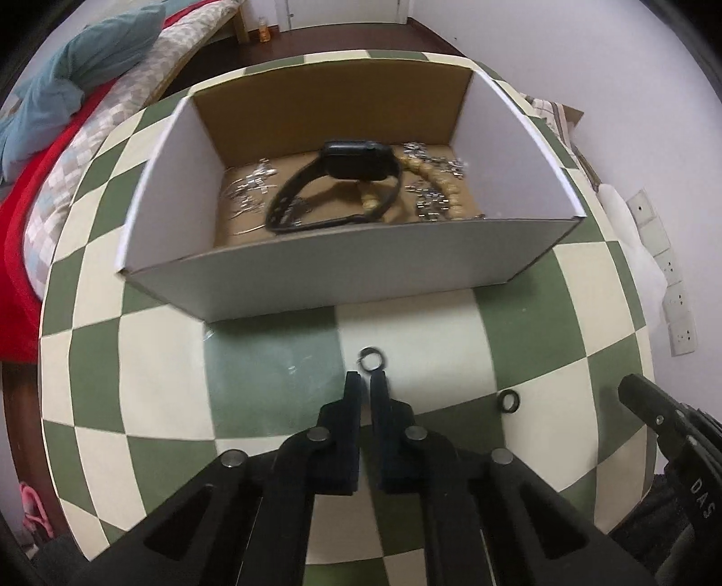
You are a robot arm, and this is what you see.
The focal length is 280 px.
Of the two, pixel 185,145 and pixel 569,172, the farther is pixel 569,172.
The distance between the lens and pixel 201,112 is 12.2 cm.
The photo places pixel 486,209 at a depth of 15.9 cm.
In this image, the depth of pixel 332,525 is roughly 10.4 cm.
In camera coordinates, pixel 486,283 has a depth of 14.3 cm.
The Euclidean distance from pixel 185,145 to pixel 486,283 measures 18.4 cm.
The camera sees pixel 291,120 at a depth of 14.9 cm.
